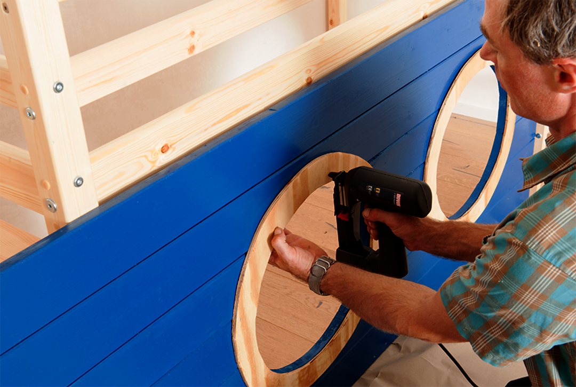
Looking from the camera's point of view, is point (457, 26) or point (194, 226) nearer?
point (194, 226)

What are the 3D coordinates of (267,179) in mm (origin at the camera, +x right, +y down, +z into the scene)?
(-46, -31, 1196)

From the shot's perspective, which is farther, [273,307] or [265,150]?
[273,307]

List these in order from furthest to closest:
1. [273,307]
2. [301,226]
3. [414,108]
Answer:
[301,226], [273,307], [414,108]

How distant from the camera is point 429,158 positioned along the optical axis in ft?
5.96

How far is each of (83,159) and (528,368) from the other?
3.36 feet

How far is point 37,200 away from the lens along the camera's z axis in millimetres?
885

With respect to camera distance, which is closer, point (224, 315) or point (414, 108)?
point (224, 315)

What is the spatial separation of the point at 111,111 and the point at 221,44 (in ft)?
2.07

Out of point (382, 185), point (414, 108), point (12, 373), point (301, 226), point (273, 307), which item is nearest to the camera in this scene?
point (12, 373)

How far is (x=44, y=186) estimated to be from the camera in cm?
83

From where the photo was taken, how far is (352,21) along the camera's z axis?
1346 millimetres

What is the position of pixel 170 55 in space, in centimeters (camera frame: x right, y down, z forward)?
(-22, -26, 101)

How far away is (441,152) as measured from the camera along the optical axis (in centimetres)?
348

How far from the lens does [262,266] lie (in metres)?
1.28

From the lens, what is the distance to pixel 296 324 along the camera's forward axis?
2.27 m

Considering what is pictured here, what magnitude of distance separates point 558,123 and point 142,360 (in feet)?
3.00

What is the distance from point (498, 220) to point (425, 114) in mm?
1028

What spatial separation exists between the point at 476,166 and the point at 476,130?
1.63 ft

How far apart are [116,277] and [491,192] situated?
5.57 ft

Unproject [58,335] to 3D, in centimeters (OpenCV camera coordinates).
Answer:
(-36, 22, 85)

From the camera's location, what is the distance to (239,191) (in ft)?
3.70

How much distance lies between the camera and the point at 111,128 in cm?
223
